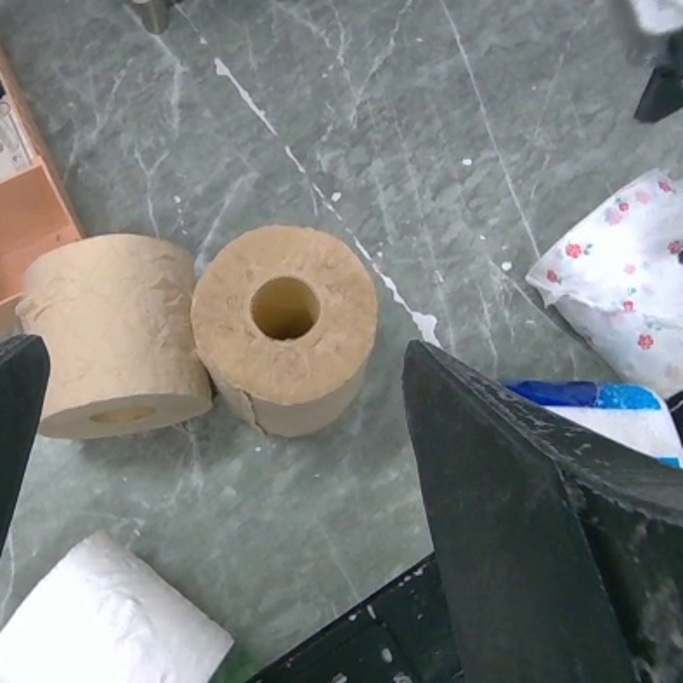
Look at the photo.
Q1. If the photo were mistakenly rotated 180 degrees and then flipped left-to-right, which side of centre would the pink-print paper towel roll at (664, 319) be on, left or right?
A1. right

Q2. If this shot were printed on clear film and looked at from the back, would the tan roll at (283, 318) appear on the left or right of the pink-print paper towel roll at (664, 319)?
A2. right

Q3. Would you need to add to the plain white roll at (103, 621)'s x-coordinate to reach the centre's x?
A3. yes

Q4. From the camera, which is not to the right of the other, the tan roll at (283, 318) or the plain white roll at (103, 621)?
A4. the plain white roll

